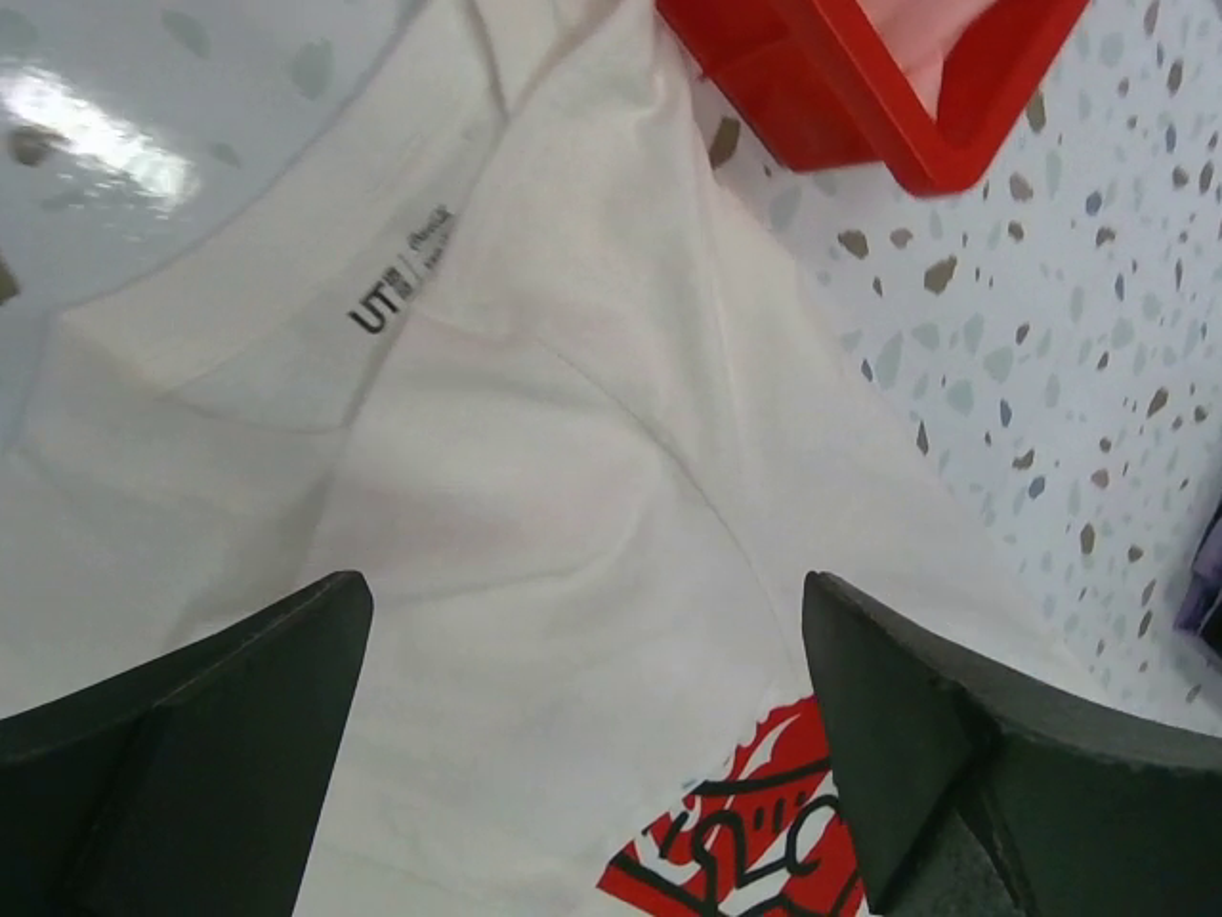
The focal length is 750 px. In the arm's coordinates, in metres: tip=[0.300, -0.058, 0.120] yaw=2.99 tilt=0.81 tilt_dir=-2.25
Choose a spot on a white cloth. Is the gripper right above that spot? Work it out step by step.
White cloth: at (617, 438)
Where the gripper would land: (432, 486)
Offset right in the picture ≈ 0.069 m
Offset up in the picture ≈ 0.012 m
Picture right, in the arm's axes = (cos(yaw), sin(yaw)) = (cos(2.99), sin(2.99)) = (-0.989, 0.151)
Picture up, in the arm's axes = (-sin(yaw), cos(yaw)) = (-0.151, -0.989)
Move = offset right × picture right + offset up × picture up = 0.069 × (-0.989, 0.151) + 0.012 × (-0.151, -0.989) = (-0.070, -0.001) m
Goal = tip + move = (0.300, -0.058) + (-0.070, -0.001) = (0.230, -0.059) m
Length of the move = √((-0.070)² + (-0.001)²) = 0.070 m
Lined up (within 0.02 m)? 0.070 ≥ 0.02, so no
